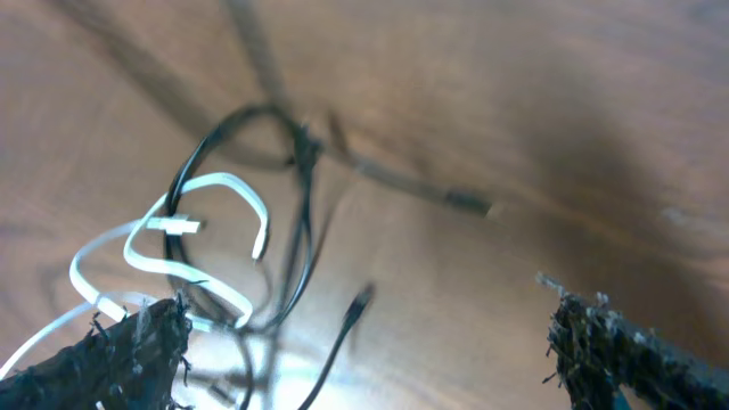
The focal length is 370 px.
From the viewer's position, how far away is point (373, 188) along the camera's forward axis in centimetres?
32.9

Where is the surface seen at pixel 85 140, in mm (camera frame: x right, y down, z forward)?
(-268, -61, 356)

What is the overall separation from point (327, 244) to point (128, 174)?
20.2 cm

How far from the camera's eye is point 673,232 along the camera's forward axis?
12.01 inches

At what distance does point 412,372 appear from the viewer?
0.942 feet

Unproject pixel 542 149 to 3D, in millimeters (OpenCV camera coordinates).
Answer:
(163, -48, 330)

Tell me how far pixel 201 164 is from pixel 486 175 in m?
0.261

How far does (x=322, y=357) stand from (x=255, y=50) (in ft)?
0.981

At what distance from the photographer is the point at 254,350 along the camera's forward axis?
0.298m

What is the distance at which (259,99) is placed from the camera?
35.9cm

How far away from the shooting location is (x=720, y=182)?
1.030 feet

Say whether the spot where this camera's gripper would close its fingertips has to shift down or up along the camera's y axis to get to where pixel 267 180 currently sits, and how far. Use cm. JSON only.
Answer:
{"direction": "up", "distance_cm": 5.5}

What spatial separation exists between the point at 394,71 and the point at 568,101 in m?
0.165

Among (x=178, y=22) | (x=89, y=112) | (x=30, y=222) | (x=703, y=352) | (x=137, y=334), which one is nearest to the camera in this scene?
(x=137, y=334)

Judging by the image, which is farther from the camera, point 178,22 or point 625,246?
point 178,22

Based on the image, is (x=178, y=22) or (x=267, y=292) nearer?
(x=267, y=292)

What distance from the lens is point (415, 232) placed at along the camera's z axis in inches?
12.45

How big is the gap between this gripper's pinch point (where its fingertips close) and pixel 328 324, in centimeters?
21.6

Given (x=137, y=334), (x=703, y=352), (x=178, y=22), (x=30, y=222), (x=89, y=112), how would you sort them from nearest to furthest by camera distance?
(x=137, y=334), (x=703, y=352), (x=30, y=222), (x=89, y=112), (x=178, y=22)

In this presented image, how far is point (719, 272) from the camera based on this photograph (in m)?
0.295

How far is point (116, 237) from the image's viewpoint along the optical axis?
1.079 feet

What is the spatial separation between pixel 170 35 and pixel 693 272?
1.740 feet

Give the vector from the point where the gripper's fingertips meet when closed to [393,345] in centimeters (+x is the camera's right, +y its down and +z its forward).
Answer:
(2.6, 7.8, 19.9)

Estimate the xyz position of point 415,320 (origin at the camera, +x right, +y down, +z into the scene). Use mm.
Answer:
(44, 95, 298)

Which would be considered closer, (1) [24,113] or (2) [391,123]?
(2) [391,123]

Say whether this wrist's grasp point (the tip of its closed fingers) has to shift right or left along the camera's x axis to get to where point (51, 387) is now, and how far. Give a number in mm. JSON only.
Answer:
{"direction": "left", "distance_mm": 52}

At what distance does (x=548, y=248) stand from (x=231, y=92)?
1.063 feet
